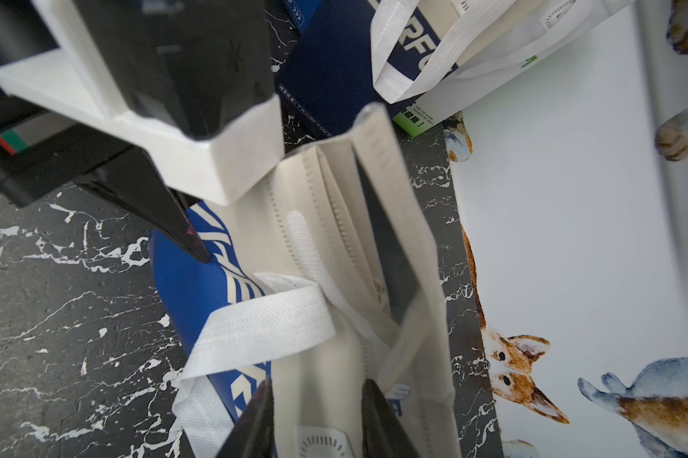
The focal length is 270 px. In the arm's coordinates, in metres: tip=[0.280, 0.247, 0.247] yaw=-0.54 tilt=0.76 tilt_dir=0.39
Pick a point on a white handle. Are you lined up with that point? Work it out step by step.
White handle: pixel (557, 35)
Spot straight below the gripper: (216, 313)
Gap right in the picture ≈ 0.278 m
Gap up in the picture ≈ 0.267 m
Picture right, in the arm's axes = (cos(yaw), sin(yaw)) = (cos(-0.54), sin(-0.54)) = (0.858, -0.514)
Picture up, in the arm's axes = (-sin(yaw), cos(yaw)) = (0.514, 0.858)
Move = gap right × picture right + gap up × picture up = 0.278 × (0.858, -0.514) + 0.267 × (0.514, 0.858) = (0.376, 0.086) m
New position = tip + move = (0.280, 0.247) + (0.376, 0.086) = (0.656, 0.333) m
Distance to move = √(0.376² + 0.086²) = 0.386 m
Lined up (within 0.02 m)? 0.386 ≥ 0.02, so no
